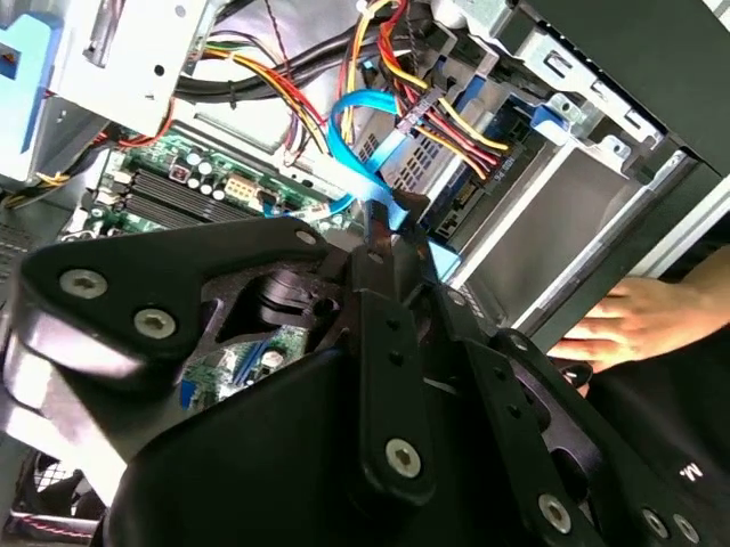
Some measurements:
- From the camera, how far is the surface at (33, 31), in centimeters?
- About 13.1 centimeters
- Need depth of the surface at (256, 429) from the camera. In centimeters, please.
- About 6.6 centimeters
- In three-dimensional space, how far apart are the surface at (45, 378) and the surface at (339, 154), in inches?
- About 4.9 inches
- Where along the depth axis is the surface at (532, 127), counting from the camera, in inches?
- About 7.4 inches
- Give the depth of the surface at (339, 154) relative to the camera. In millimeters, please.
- About 169 millimeters
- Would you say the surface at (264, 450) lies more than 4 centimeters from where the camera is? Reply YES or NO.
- YES
